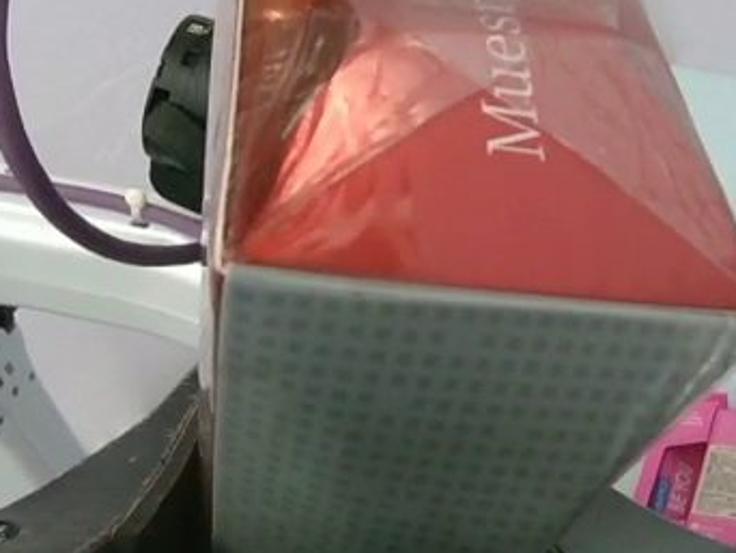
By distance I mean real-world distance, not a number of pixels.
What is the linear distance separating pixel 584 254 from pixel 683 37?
1.003m

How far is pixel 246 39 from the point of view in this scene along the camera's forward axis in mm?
73

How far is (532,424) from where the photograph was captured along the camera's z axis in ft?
0.222

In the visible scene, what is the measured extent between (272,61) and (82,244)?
11.11 inches

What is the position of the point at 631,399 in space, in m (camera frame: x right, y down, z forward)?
(0.020, 0.009, 0.065)

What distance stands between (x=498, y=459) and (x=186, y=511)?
0.118 ft

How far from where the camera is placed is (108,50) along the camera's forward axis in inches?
30.84

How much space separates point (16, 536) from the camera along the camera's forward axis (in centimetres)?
7.0

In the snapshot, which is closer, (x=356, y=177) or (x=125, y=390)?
(x=356, y=177)

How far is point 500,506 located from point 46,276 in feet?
1.098

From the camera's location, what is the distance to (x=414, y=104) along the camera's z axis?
6.9 cm

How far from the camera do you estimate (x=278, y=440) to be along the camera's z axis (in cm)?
7.1

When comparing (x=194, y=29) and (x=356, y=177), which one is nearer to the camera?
(x=356, y=177)

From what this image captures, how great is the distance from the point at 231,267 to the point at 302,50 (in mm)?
24

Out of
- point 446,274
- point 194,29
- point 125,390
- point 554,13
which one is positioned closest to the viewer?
point 446,274

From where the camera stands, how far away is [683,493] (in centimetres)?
54.4

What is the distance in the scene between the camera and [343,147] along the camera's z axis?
65 millimetres

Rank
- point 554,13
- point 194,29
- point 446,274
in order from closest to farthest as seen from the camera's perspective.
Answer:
point 446,274 → point 554,13 → point 194,29

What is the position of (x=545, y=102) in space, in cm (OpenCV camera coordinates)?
(1.5, -1.5, 7.1)

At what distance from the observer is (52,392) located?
0.888m

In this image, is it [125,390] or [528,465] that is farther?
[125,390]

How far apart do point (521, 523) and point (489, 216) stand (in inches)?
1.24

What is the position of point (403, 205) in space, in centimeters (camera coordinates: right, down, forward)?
(0.3, -0.5, 6.2)
